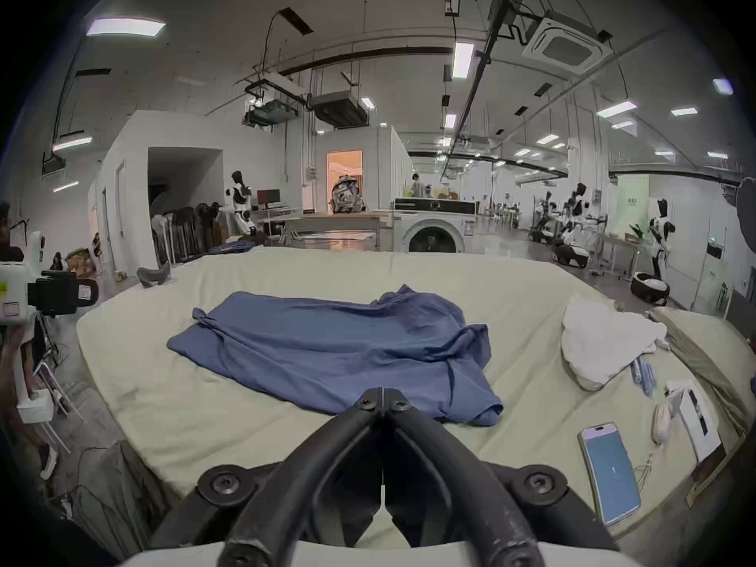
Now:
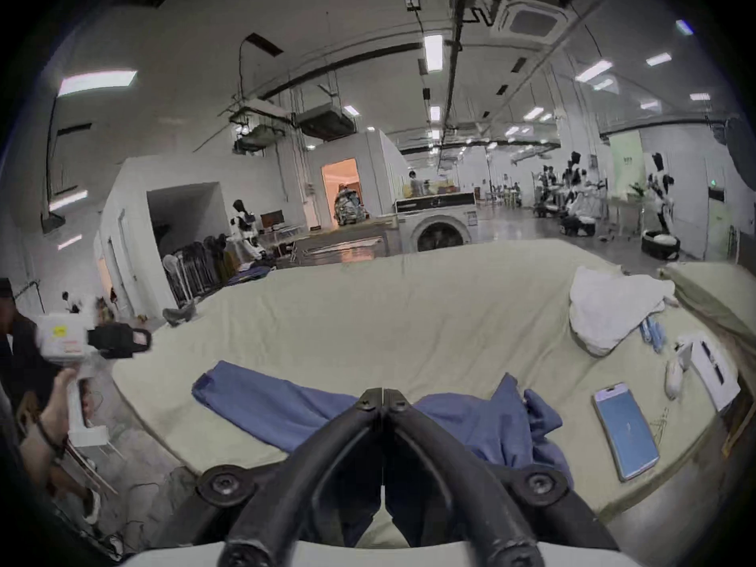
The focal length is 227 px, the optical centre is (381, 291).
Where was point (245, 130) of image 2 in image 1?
[259, 102]
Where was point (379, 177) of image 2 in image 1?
[382, 173]
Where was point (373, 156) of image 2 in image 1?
[381, 152]
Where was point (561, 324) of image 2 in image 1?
[552, 350]
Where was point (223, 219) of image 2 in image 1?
[220, 188]
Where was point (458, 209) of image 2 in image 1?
[457, 217]
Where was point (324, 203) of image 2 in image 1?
[323, 188]
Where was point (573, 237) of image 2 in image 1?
[564, 265]
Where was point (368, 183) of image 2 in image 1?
[370, 178]
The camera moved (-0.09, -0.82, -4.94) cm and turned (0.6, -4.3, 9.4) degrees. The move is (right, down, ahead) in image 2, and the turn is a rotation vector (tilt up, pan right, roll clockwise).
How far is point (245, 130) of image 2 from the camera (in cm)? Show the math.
Match in image 1: (259, 102)
Lens distortion: too large to triangulate
Depth ≈ 414.7 cm
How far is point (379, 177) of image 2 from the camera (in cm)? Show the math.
Match in image 1: (382, 173)
Lens distortion: too large to triangulate
Depth ≈ 602.5 cm
